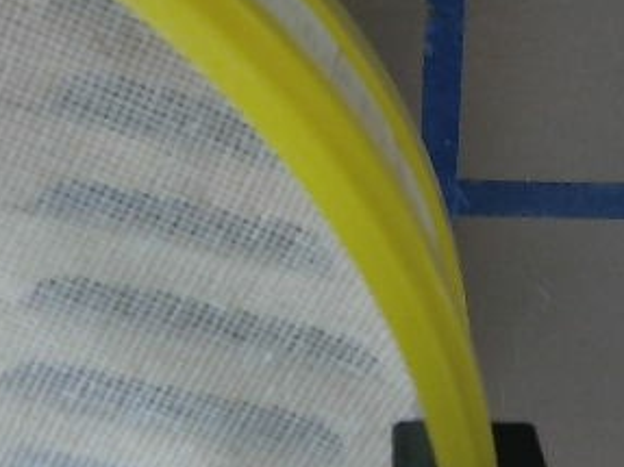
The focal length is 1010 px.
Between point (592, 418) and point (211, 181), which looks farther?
point (592, 418)

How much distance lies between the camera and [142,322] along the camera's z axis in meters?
0.16

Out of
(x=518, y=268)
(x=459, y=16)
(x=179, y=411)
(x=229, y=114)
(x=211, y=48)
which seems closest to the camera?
(x=211, y=48)

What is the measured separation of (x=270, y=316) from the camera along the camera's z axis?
0.511 ft

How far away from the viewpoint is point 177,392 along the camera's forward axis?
0.16 meters

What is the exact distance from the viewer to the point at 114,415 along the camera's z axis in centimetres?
16.8

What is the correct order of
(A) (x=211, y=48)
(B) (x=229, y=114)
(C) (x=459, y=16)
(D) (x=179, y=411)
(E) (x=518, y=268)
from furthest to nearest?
1. (E) (x=518, y=268)
2. (C) (x=459, y=16)
3. (D) (x=179, y=411)
4. (B) (x=229, y=114)
5. (A) (x=211, y=48)

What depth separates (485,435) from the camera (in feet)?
0.43

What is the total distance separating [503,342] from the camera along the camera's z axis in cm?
27.9

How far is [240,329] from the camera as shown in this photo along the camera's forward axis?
15.8cm

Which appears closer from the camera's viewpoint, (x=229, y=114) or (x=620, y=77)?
(x=229, y=114)

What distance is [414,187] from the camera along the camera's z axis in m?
0.14

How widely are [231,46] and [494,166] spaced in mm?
158

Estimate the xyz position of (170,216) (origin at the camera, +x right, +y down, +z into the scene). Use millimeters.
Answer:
(-21, -3, 154)

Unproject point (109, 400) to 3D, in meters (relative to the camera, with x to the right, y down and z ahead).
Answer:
(-0.032, 0.026, 0.167)

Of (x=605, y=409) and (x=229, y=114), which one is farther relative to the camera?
(x=605, y=409)

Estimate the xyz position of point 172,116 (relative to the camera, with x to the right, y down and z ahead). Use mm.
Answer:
(-20, -17, 147)

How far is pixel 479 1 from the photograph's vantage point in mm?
245

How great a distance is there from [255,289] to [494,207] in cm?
12.5

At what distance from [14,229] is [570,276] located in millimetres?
160

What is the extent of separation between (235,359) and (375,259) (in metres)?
0.05

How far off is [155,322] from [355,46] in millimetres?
53
